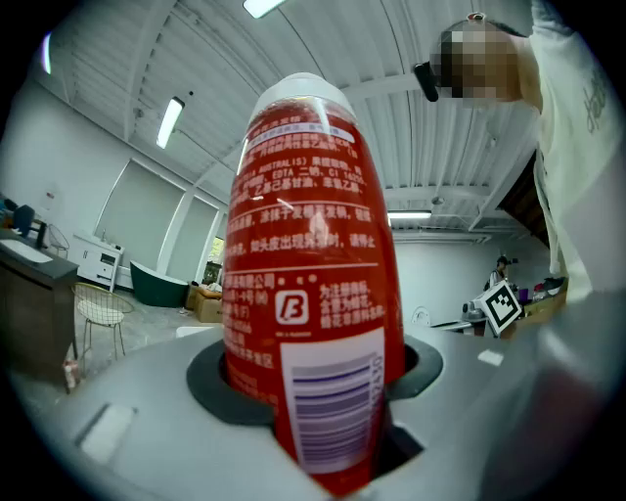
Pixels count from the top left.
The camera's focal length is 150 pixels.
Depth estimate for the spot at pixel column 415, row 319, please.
About 2.58 m

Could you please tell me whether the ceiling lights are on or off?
They are on.

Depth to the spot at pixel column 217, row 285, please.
About 2.50 m

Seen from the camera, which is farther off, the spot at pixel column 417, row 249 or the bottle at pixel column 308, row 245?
The spot at pixel column 417, row 249

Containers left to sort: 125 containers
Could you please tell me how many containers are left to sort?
125 containers

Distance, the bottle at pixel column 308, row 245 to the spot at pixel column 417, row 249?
About 3.86 m

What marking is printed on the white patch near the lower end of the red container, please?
A striped barcode

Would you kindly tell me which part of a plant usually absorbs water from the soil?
The roots

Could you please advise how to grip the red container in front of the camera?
Gently but firmly around its sides

